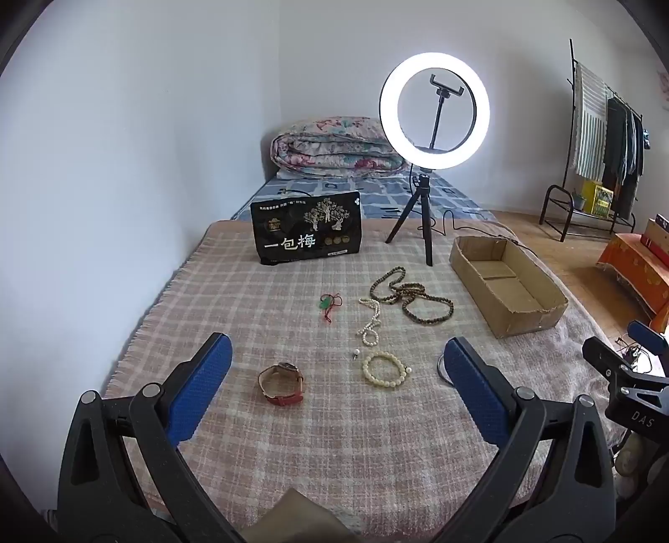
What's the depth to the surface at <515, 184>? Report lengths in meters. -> It's 1.73 metres away.
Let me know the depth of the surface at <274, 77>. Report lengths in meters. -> Somewhere near 1.28 metres.
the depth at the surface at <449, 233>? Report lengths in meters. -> It's roughly 0.70 metres from the lens.
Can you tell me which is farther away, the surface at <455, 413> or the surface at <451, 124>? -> The surface at <451, 124> is deeper.
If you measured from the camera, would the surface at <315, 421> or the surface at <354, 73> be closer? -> The surface at <315, 421> is closer.
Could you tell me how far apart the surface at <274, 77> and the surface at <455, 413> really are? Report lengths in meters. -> I get 1.78 metres.
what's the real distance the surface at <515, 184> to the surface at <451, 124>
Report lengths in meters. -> That's roughly 0.79 metres.
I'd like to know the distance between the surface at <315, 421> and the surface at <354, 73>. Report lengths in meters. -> Around 1.87 metres.
